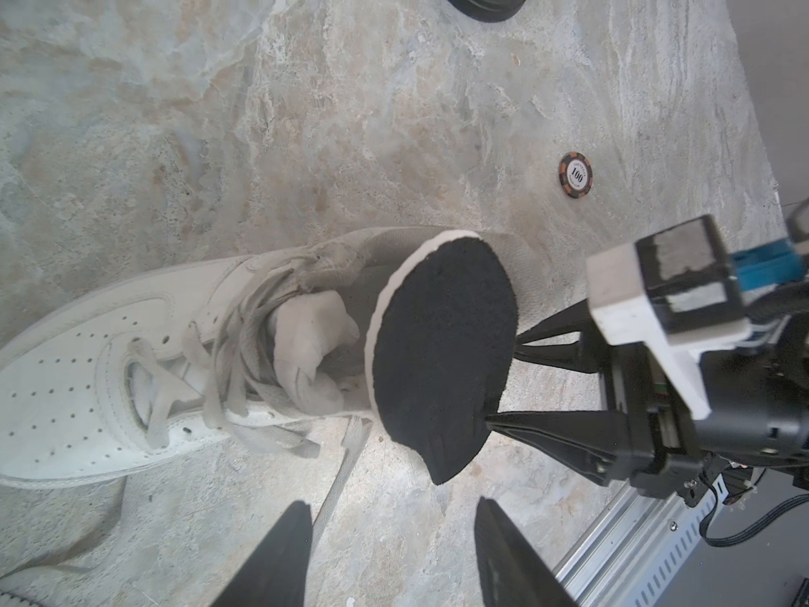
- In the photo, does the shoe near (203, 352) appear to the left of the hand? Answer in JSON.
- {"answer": true}
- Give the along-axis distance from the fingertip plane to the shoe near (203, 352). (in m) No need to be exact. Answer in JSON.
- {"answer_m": 0.06}
